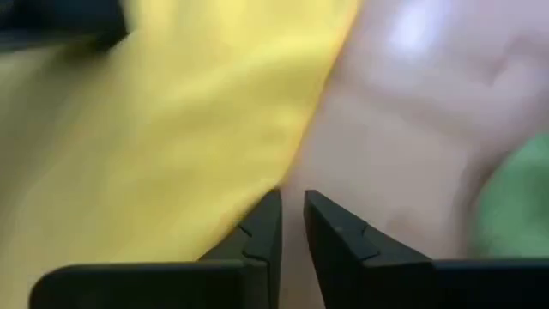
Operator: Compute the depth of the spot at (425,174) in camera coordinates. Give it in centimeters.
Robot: 12.5 centimeters
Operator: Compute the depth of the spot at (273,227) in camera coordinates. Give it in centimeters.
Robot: 7.2 centimeters
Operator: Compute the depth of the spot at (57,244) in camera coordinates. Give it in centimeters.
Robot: 11.3 centimeters
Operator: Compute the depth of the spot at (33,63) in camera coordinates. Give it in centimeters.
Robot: 13.2 centimeters
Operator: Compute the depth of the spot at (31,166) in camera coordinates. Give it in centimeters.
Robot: 12.3 centimeters
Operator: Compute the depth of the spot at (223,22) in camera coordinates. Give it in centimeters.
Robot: 15.2 centimeters
